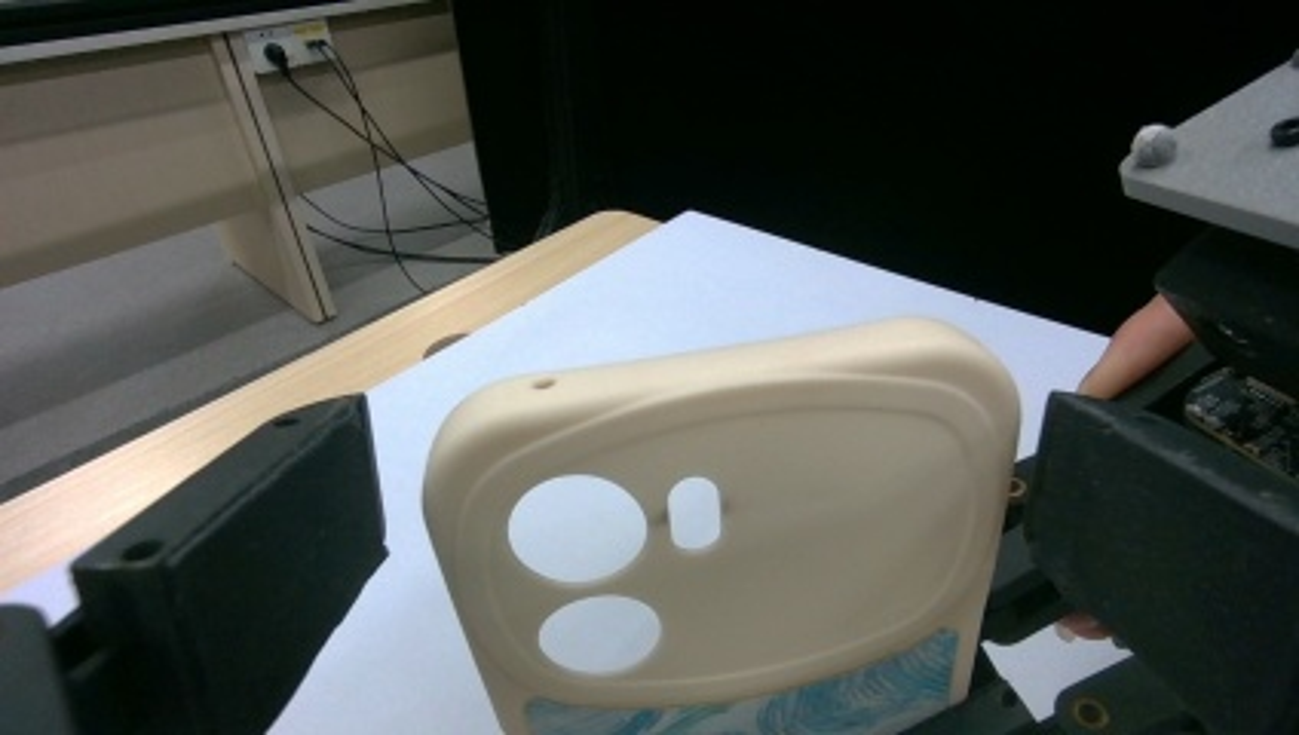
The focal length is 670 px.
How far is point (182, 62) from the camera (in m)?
1.26
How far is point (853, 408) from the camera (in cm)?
7.6
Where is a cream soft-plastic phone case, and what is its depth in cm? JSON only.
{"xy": [684, 577], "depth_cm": 8.3}
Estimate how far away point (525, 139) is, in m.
1.40
